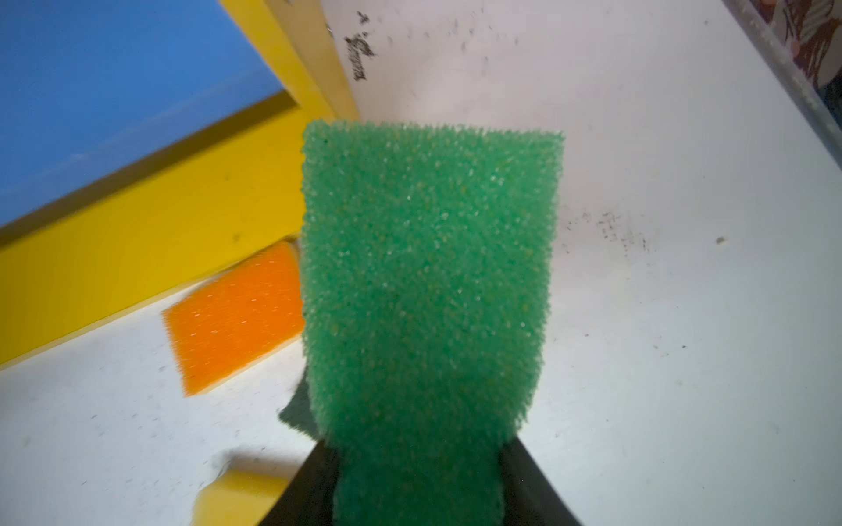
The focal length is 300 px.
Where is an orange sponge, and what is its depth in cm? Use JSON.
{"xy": [235, 320], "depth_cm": 22.9}
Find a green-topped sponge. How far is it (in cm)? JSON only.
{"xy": [431, 216], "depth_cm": 7.3}
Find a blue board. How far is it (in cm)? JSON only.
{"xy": [121, 75], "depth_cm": 11.7}
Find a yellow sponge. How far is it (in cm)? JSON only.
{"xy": [235, 502], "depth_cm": 20.2}
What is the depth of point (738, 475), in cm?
18.7
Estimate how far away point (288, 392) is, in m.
0.235
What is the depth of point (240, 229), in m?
0.250
